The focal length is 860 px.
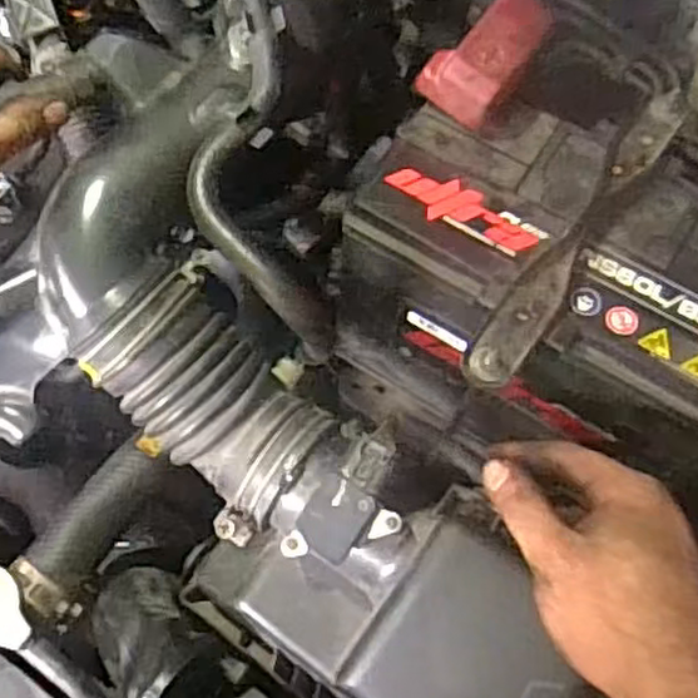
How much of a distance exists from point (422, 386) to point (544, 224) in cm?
17.8

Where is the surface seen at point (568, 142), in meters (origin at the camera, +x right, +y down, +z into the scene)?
(0.118, -0.114, 0.476)

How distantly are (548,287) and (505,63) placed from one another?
0.400ft

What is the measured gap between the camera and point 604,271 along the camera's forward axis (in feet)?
1.472

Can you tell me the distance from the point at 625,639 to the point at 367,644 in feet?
0.378

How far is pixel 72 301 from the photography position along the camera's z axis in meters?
0.425

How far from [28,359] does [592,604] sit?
0.976ft

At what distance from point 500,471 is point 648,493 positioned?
6.6 centimetres

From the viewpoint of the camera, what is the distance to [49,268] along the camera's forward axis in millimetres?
427

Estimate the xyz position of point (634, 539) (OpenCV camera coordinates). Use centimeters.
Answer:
(11.5, 7.7, 36.6)

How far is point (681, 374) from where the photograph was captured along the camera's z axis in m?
0.429

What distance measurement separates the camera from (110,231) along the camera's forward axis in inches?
16.70

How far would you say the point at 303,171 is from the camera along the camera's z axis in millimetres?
579

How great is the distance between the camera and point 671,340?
43.5 cm

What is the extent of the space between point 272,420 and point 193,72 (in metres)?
0.189

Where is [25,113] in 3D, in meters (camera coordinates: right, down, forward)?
(-0.162, -0.118, 0.410)

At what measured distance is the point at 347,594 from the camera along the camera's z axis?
1.434 feet

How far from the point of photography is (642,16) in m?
0.573
